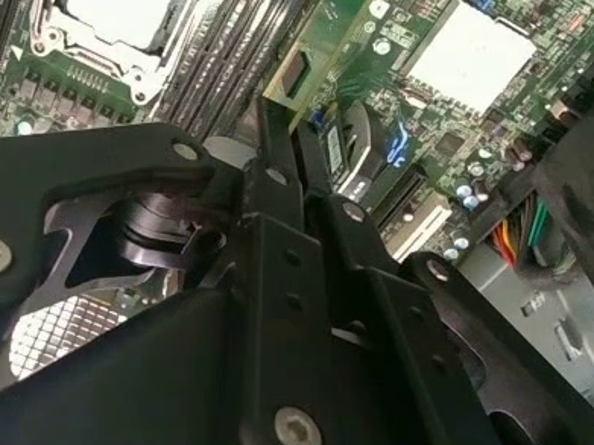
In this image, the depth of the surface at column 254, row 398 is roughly 7 centimeters.
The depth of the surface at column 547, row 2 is 28 centimeters.
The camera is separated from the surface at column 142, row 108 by 31 centimeters.
